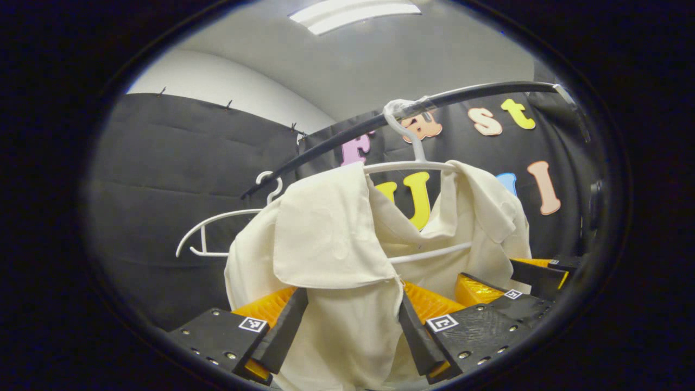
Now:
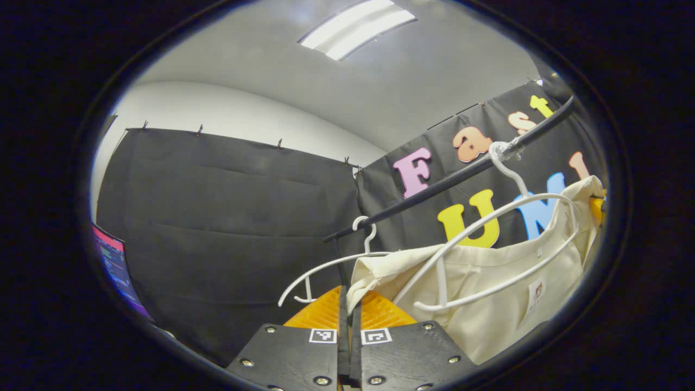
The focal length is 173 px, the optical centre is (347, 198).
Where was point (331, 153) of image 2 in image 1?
[280, 118]
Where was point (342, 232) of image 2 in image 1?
[253, 188]
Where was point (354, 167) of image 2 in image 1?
[299, 133]
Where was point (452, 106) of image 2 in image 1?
[419, 94]
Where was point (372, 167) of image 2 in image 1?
[316, 135]
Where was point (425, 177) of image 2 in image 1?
[365, 151]
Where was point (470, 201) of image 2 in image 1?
[404, 181]
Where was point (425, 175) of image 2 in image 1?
[365, 149]
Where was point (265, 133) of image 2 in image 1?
[221, 92]
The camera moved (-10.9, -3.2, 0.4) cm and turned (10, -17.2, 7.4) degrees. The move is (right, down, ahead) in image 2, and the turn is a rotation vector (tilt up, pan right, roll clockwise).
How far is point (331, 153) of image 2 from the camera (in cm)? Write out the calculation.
Same point in image 1: (280, 118)
Lens distortion: too large to triangulate
Estimated depth ≈ 181.2 cm
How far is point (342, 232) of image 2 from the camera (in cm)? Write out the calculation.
Same point in image 1: (253, 188)
Lens distortion: too large to triangulate
Estimated depth ≈ 46.9 cm
